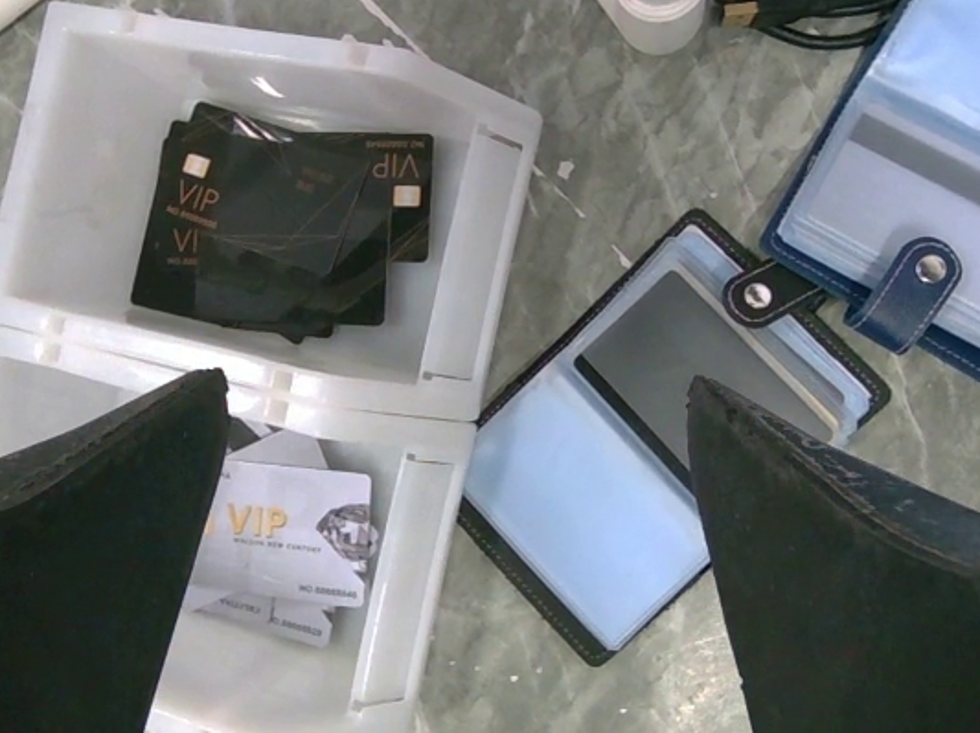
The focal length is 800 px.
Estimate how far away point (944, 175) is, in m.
0.288
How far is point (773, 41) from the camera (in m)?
0.318
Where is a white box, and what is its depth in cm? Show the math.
Location: (129, 67)
Edges: (15, 154), (510, 258)
Apparent size = √((510 − 15)² + (258 − 154)²) = 506 px
Actual size ≈ 18.4 cm
Depth = focal length × actual size / apparent size = 800 × 18.4 / 506 = 29.1 cm
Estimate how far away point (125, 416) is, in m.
0.115
